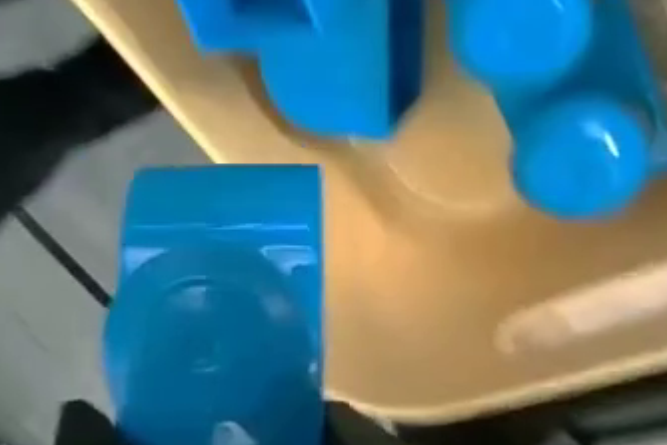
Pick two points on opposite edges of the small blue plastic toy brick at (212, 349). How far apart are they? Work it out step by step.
Real size ≈ 3.0 cm
Edge pixels: (104, 349), (320, 349)
Size in the image = 320 − 104 = 216 px
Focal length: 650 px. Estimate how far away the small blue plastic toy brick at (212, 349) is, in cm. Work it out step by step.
Depth = focal length × real size ÷ size in the image = 650 × 3.0 ÷ 216 = 9.0 cm
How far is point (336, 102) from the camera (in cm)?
16.2
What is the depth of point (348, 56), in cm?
15.2
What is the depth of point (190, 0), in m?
0.148
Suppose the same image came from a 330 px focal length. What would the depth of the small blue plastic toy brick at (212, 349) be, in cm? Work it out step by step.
Depth = focal length × real size ÷ size in the image = 330 × 3.0 ÷ 216 = 4.6 cm
